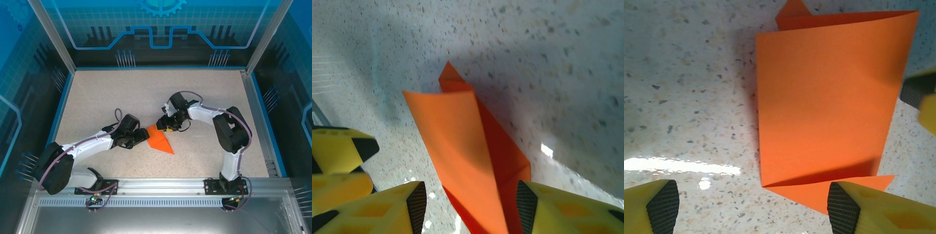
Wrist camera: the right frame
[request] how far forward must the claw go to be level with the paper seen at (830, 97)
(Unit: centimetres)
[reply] 5.3 centimetres
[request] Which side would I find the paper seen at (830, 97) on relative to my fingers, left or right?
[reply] Right
